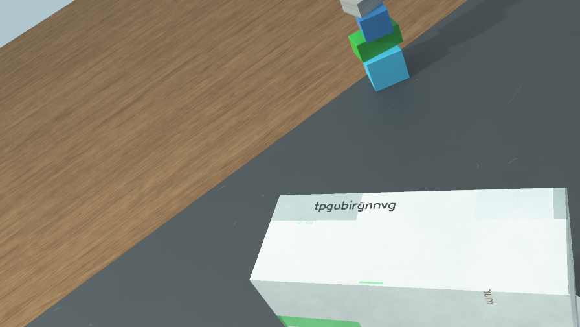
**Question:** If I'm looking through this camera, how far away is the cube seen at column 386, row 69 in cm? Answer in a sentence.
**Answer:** The camera is separated from the cube seen at column 386, row 69 by 72.4 centimeters.

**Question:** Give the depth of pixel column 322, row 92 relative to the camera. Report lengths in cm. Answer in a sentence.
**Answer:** Pixel column 322, row 92 sits 239.2 centimeters from the camera.

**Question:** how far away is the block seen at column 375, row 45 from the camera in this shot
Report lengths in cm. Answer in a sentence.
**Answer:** Measured from the camera, the block seen at column 375, row 45 is 70.9 centimeters away.

